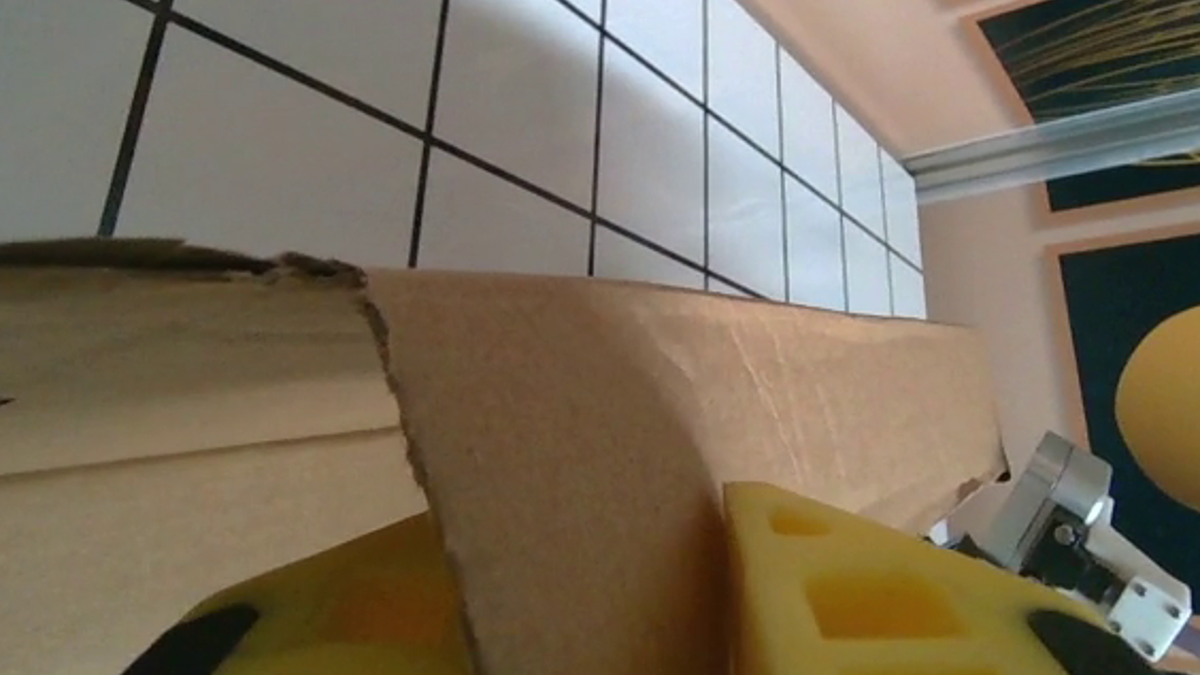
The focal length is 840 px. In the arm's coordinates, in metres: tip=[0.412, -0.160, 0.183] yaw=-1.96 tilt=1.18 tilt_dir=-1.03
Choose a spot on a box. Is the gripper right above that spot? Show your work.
Box: at (198, 431)
Going straight down, the gripper lands at: (3, 531)
Gap right in the picture ~ 0.037 m
Gap up in the picture ~ 0.025 m
Picture right, in the arm's axes = (cos(yaw), sin(yaw)) = (cos(-1.96), sin(-1.96)) = (-0.379, -0.925)
Picture up, in the arm's axes = (-sin(yaw), cos(yaw)) = (0.925, -0.379)
Move = gap right * picture right + gap up * picture up = 0.037 * (-0.379, -0.925) + 0.025 * (0.925, -0.379) = (0.009, -0.044) m
New position = tip + move = (0.412, -0.160) + (0.009, -0.044) = (0.421, -0.204) m
Length of the move = sqrt(0.009**2 + (-0.044)**2) = 0.045 m
Lined up (within 0.02 m)? 0.045 >= 0.02, so no
